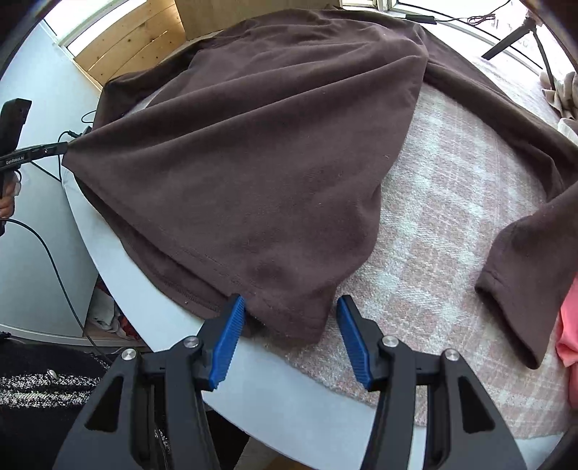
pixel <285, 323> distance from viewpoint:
0.111 meters
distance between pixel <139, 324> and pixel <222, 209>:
0.121 meters
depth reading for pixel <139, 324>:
0.146 meters
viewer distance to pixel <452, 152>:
0.128 meters
